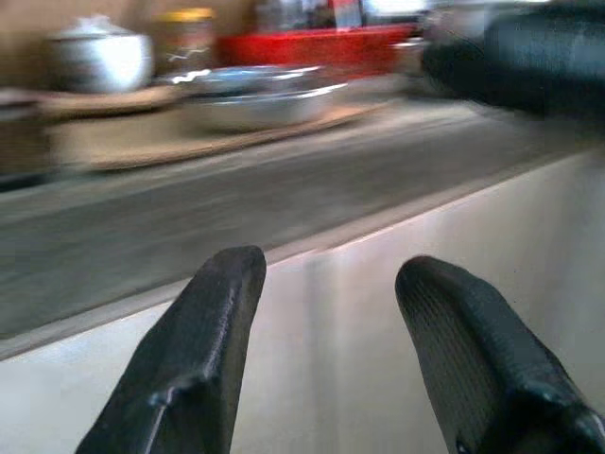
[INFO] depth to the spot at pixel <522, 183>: 439 mm
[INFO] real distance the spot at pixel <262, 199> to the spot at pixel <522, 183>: 328 mm
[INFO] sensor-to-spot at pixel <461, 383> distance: 67 mm
